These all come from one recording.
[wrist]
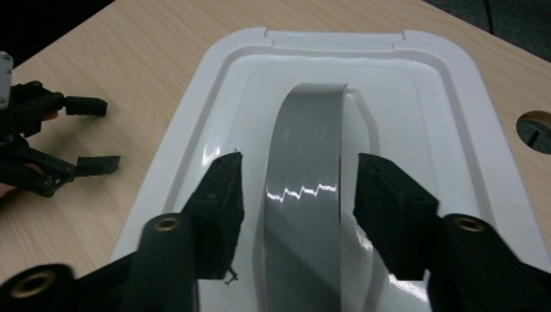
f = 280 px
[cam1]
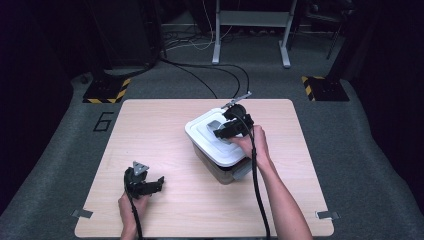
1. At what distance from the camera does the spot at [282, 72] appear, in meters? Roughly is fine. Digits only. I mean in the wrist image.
0.20
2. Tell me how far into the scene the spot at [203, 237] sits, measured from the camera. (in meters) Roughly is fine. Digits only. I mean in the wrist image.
0.07
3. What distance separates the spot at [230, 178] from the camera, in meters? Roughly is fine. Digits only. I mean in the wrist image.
0.08
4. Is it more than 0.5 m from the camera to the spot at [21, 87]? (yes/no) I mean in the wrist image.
No
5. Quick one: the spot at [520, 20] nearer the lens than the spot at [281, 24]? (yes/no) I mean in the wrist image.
No
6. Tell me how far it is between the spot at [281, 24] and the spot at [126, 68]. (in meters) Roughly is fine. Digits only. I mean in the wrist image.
0.21
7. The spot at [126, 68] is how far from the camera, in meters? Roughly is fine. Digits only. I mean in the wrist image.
0.38
